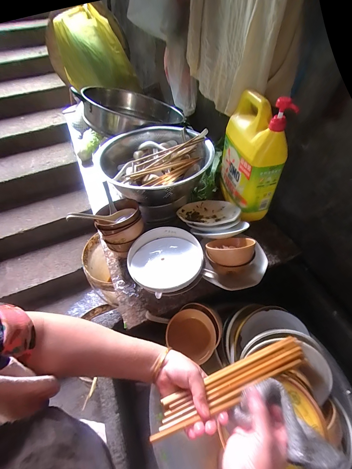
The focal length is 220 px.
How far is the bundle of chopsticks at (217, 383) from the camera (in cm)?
34.0
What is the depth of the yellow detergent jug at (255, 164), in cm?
62.6
